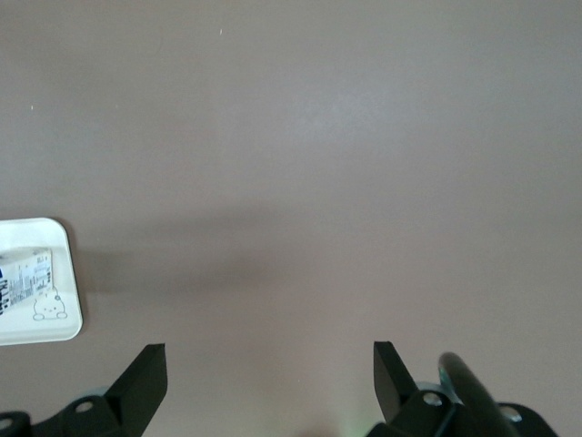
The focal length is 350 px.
At what distance from the camera does the milk at (23, 278) appear, in metres? Use a full sentence. -> From the lens, the milk at (23, 278) is about 0.602 m away.
Estimate how far from the lens the spot at (240, 325) is. Measure in metres. Use a full sentence. -> The spot at (240, 325) lies at roughly 0.633 m from the camera.
How far is the spot at (286, 257) from the milk at (23, 278), in metres? Use a full sentence. -> The actual distance between the spot at (286, 257) and the milk at (23, 278) is close to 0.457 m.
